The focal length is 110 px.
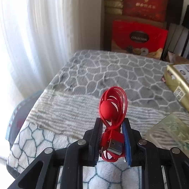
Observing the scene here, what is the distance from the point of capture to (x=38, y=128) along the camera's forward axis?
0.17 meters

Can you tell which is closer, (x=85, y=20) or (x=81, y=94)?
(x=81, y=94)

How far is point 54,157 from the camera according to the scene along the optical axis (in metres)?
0.07

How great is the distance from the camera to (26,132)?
167 mm

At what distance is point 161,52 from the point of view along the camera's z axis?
54.7 centimetres

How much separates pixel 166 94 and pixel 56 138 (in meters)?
0.23

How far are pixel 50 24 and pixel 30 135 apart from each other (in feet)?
1.12

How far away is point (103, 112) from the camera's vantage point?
112 millimetres

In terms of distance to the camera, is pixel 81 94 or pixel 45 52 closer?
pixel 81 94

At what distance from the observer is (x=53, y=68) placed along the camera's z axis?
1.446 ft

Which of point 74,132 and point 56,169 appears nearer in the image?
point 56,169

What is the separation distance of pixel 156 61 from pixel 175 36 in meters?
0.81

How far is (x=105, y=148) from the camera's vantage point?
0.293 feet

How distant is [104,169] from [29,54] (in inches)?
16.61

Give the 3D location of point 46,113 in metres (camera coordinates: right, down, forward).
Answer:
(-0.093, 0.036, 0.194)

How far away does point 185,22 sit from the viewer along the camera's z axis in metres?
0.51

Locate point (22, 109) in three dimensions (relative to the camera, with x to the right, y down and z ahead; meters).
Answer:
(-0.293, 0.058, 0.375)
